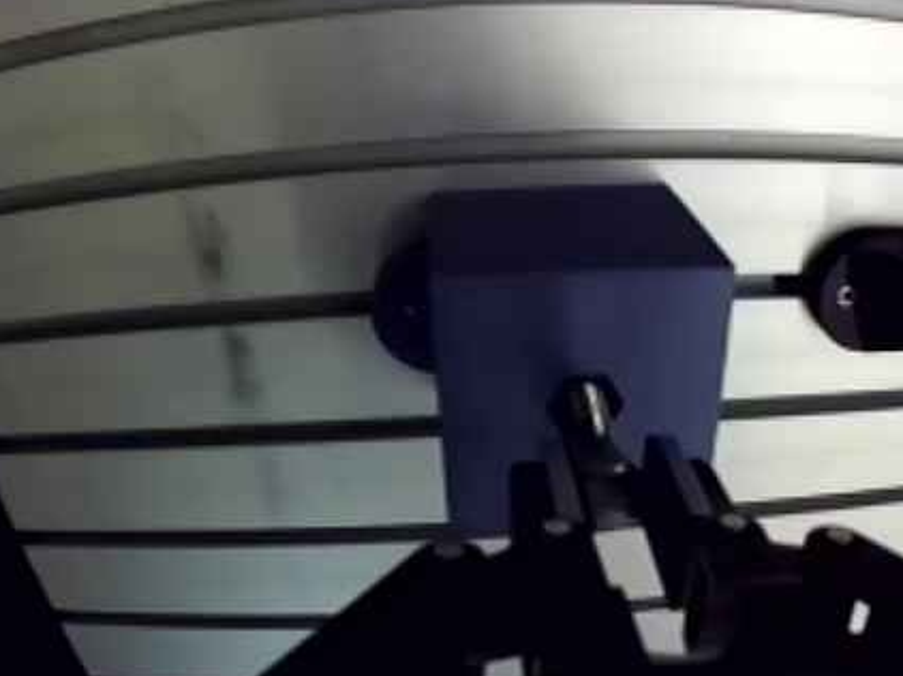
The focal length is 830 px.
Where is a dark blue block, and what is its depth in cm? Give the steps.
Pixel: (580, 272)
Opposite edges: (438, 365), (724, 351)
Apparent size = sqrt((724 - 438)**2 + (365 - 351)**2) = 286 px
Physical size ~ 7.3 cm
Distance = focal length * physical size / apparent size = 830 * 7.3 / 286 = 21.2 cm
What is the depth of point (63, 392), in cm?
28.7
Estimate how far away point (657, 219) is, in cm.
22.1
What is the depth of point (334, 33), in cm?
22.5
